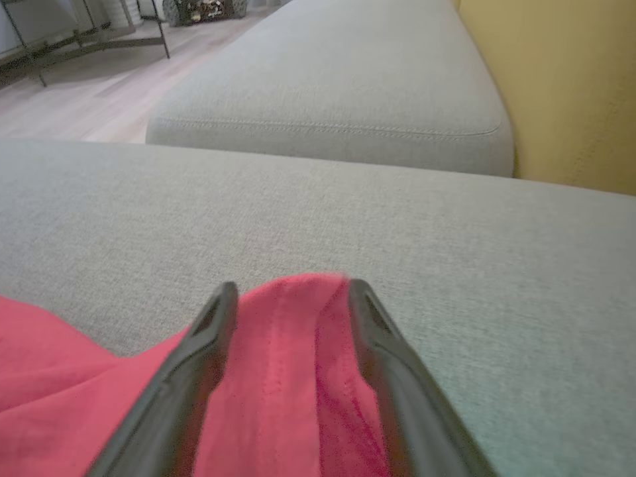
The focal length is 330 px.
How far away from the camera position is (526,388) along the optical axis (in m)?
0.141

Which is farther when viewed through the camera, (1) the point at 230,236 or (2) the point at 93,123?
(2) the point at 93,123

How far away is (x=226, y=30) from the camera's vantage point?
255.9cm

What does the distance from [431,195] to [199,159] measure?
0.691 feet

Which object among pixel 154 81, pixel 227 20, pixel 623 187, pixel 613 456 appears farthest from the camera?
pixel 227 20

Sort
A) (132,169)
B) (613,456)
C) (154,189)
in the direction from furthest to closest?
(132,169), (154,189), (613,456)

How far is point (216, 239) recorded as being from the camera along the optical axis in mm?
214

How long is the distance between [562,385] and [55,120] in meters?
1.879

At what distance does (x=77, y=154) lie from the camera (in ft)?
1.097

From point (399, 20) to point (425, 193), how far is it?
26.38 inches

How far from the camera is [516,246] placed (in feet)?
0.693

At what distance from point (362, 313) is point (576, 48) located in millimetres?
467

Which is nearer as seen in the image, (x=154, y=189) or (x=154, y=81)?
(x=154, y=189)

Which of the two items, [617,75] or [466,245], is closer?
[466,245]

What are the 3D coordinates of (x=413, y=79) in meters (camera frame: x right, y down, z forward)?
(0.137, -0.230, 0.506)

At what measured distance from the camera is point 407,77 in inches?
20.12

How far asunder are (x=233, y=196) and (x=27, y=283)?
14.9 centimetres

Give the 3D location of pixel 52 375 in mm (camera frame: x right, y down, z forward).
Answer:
(-101, 52, 110)

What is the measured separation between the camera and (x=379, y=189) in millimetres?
268

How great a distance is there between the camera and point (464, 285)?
18.4 centimetres

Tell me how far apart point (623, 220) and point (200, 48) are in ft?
8.156

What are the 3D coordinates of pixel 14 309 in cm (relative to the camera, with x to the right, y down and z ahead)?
(-14.5, 3.3, 13.8)

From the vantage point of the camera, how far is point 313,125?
0.461 metres
